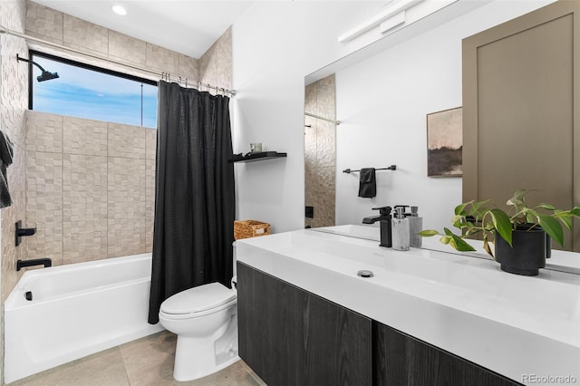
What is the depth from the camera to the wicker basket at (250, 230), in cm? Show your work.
Edges: (233, 230), (270, 227)
Actual size across the line of sight: about 28.4 cm
Apparent size = sqrt((270 - 233)^2 + (230 - 227)^2) = 37 px
Focal length: about 260 px
Distance from the camera = focal length * actual size / apparent size = 260 * 28.4 / 37 = 199.6 cm
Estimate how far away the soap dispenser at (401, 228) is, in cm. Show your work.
Edges: (400, 205), (400, 250)
Actual size across the line of sight: about 19.1 cm
Apparent size = 250 - 205 = 45 px
Distance from the camera = focal length * actual size / apparent size = 260 * 19.1 / 45 = 110.4 cm
